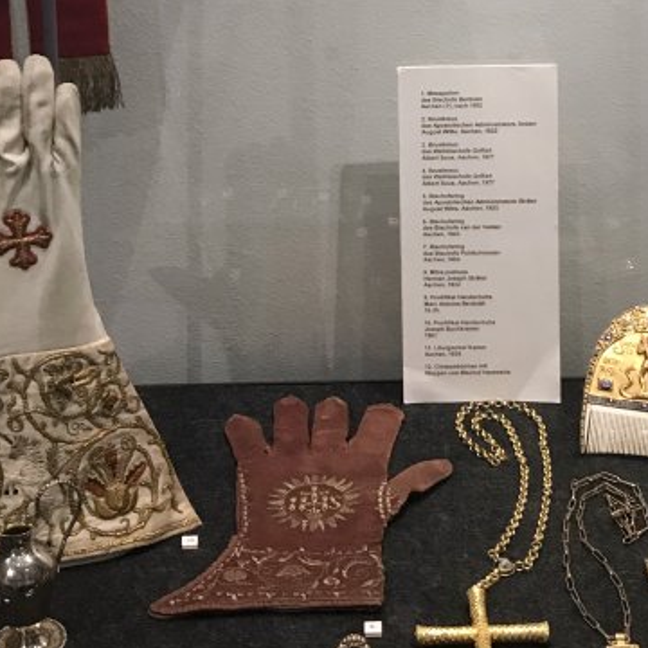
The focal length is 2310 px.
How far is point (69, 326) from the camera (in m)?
1.425
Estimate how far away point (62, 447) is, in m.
1.424
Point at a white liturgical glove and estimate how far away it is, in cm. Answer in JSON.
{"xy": [36, 332], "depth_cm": 141.9}
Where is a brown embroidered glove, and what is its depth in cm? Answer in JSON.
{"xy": [306, 513], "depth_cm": 144.9}
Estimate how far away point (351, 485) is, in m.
1.475
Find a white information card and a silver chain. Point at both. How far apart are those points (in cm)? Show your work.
White information card: pixel (481, 231), depth: about 152.5 cm
Silver chain: pixel (625, 521), depth: about 145.0 cm
Offset across the image: about 19.4 cm
Depth offset = 152.5 - 145.0 = 7.5 cm
Distance = sqrt(offset across the image^2 + depth offset^2) = sqrt(19.4^2 + 7.5^2) = 20.8 cm
